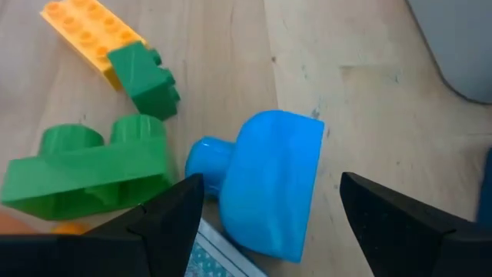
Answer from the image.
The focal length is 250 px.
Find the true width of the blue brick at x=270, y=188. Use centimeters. 5.7 cm.
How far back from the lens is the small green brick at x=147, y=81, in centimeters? 12.2 cm.
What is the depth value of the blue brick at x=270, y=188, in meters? 0.102 m.
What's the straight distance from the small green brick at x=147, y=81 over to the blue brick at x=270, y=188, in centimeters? 7.9 cm.
